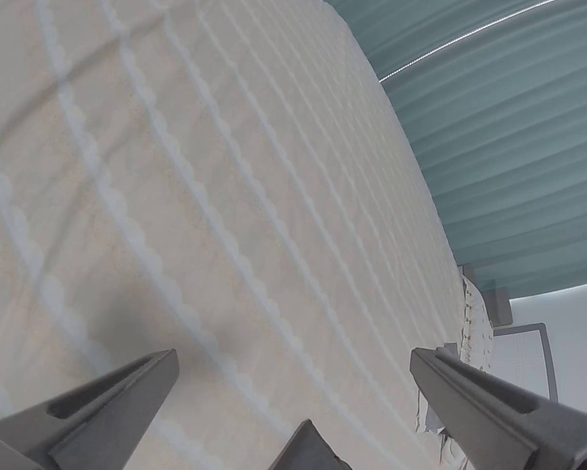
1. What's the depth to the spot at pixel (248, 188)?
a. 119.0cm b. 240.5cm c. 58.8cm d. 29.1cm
d
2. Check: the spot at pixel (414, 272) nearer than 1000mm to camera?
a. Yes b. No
a
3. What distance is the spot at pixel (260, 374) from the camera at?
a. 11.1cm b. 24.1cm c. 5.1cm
b
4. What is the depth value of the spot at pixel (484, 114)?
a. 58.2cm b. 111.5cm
b
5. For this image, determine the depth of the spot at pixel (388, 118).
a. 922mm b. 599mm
a
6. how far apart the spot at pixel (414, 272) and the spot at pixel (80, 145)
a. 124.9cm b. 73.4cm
b
